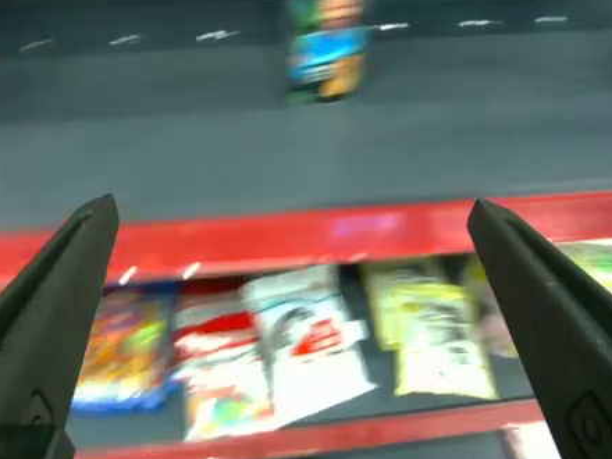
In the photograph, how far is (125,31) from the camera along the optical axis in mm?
522

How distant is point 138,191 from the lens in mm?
345

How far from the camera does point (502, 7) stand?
1.952 ft

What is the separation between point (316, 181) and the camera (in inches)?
14.38

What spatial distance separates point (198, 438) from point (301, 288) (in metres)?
0.27

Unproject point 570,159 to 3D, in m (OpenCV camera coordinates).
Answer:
(0.221, -0.059, 0.407)

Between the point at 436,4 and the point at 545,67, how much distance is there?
147 mm

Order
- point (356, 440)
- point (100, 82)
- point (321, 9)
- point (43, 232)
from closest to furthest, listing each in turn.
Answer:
point (43, 232) → point (321, 9) → point (100, 82) → point (356, 440)

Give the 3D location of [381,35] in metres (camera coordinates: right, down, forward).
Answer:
(0.094, -0.243, 0.587)

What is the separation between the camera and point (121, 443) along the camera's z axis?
1.988 ft

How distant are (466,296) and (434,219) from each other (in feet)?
1.63

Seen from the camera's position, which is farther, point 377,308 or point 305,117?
point 377,308

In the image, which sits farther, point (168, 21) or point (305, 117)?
point (168, 21)

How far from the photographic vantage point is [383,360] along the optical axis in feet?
2.40

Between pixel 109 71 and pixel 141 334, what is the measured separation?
0.39 meters

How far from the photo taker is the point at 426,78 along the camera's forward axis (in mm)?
515

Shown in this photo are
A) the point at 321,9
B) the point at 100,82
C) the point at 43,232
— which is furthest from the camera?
the point at 100,82

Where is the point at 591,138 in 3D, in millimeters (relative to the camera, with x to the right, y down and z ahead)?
(254, -81, 435)

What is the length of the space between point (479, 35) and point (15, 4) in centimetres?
56.1

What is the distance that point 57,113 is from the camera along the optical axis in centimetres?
43.0

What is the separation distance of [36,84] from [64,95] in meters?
0.05

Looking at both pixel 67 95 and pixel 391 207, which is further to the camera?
pixel 67 95

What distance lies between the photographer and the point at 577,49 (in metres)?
0.59
